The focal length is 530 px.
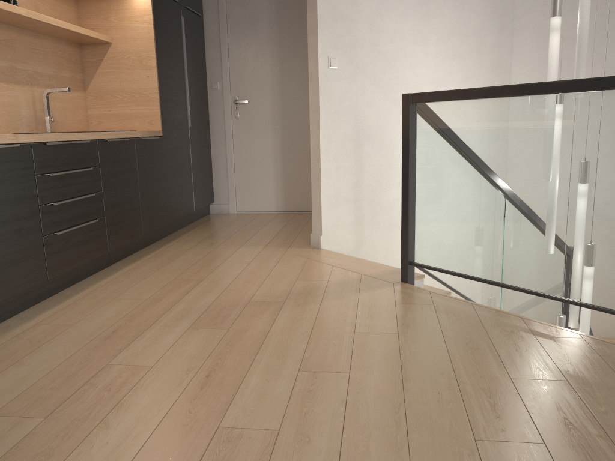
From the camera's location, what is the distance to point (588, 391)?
5.54 feet

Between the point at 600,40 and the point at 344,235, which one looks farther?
the point at 600,40

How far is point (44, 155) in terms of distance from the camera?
8.82 feet

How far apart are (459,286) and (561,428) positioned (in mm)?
1747

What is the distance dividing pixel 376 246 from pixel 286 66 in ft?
6.90

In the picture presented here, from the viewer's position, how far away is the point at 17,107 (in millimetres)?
3362

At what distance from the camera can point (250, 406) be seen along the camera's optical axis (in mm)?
1651

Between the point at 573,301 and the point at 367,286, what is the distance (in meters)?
1.02

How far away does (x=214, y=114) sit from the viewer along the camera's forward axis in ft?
17.4

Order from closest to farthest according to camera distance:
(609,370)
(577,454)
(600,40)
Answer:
(577,454) → (609,370) → (600,40)

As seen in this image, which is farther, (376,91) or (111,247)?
(376,91)

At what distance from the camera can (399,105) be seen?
4.04m

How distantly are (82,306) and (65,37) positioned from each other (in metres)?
2.15

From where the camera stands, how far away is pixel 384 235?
413 cm

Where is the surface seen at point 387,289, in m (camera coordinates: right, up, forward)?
(0.42, -0.31, 2.80)

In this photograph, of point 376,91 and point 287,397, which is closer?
point 287,397

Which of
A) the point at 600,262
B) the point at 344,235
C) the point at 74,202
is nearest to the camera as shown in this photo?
the point at 600,262

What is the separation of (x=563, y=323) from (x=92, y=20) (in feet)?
13.1

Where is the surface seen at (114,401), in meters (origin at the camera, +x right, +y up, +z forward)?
(-0.62, -0.55, 1.71)

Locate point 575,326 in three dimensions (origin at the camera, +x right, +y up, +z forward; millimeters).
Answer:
(1798, -646, 3572)

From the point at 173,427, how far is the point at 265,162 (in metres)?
3.97

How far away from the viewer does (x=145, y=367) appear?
194cm

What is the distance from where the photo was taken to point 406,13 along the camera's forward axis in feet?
13.0
